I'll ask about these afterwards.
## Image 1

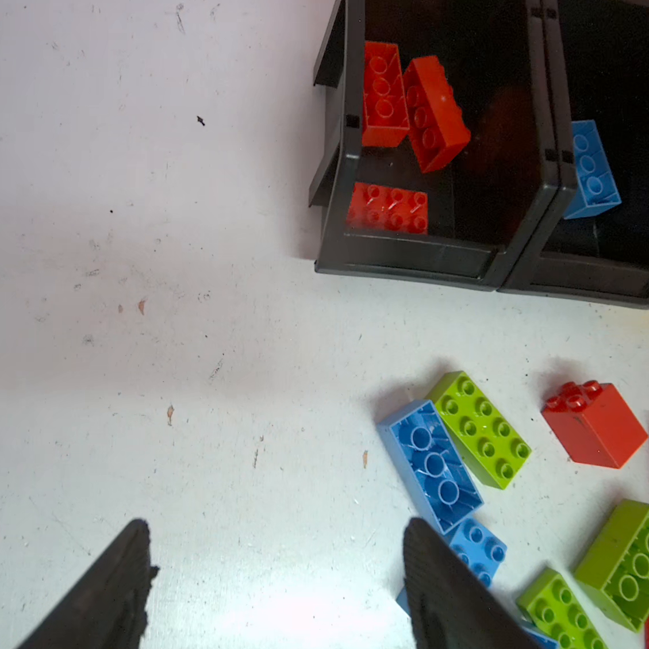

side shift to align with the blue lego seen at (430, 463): Right by 95 mm.
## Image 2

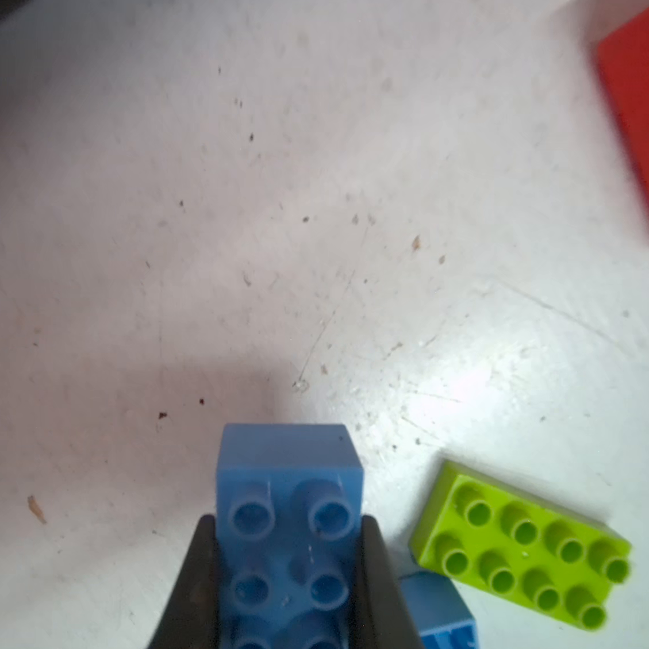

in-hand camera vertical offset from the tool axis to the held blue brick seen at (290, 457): Up by 26 mm.
